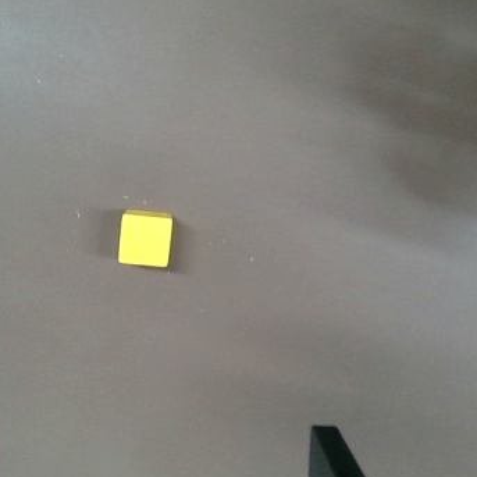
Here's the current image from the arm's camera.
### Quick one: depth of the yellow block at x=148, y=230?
about 53.8 cm

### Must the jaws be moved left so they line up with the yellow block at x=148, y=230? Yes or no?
yes

